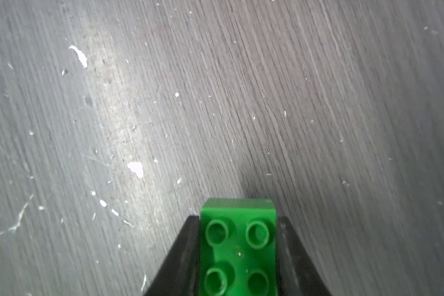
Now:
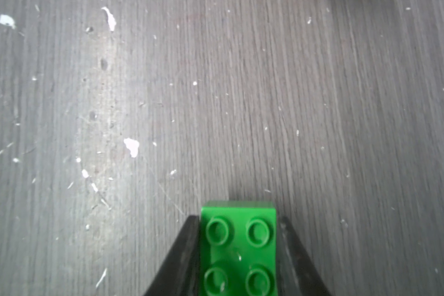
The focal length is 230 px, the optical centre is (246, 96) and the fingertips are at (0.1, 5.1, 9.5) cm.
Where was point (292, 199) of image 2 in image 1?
[293, 175]
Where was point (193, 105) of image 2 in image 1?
[181, 115]
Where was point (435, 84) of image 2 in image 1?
[416, 25]
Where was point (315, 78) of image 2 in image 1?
[291, 55]
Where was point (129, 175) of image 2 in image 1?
[141, 194]
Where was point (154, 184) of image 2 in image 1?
[165, 195]
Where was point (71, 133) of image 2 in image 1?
[80, 172]
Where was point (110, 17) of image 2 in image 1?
[79, 54]
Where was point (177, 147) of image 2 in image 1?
[177, 158]
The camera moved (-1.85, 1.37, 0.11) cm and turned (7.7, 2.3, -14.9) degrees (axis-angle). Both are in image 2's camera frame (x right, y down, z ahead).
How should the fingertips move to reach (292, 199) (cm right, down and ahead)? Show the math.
Match in image 1: (293, 175)
Lens distortion: small
Without the rotation = (293, 175) rotated by (-7.7, -2.3, 14.9) degrees = (259, 220)
Parallax in x = 259 - 292 = -33 px
Pixels from centre = 259 - 246 = 13 px
Depth = (focal length * move right - pixels from centre * move ahead) / parallax = (230 * (-1.85) - 13 * 0.11) / (-33) = (-425.5 - 1.43) / (-33) = -426.93 / (-33) = 12.9 cm
Right of the camera ≈ 2.6 cm
Down from the camera ≈ 5.4 cm
Offset = (right, down, depth) - fingertips = (2.6, 5.4, 12.9) - (0.1, 5.1, 9.5) = (2.5, 0.3, 3.4) cm
Is that point where the fingertips would close? no
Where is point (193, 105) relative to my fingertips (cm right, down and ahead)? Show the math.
Match in image 1: (181, 115)
Lens distortion: small
Without the rotation = (181, 115) rotated by (-7.7, -2.3, 14.9) degrees = (163, 127)
Parallax in x = 163 - 193 = -30 px
Pixels from centre = 163 - 246 = -83 px
Depth = (focal length * move right - pixels from centre * move ahead) / parallax = (230 * (-1.85) - (-83) * 0.11) / (-30) = (-425.5 - (-9.13)) / (-30) = -416.37 / (-30) = 13.9 cm
Right of the camera = (x - centre x) * depth / focal length = (193 - 246) * 13.9 / 230 = -3.2 cm
Down from the camera = (y - centre y) * depth / focal length = (105 - 96) * 13.9 / 230 = 0.5 cm
Offset = (right, down, depth) - fingertips = (-3.2, 0.5, 13.9) - (0.1, 5.1, 9.5) = (-3.3, -4.6, 4.4) cm
Is that point where the fingertips would close? no
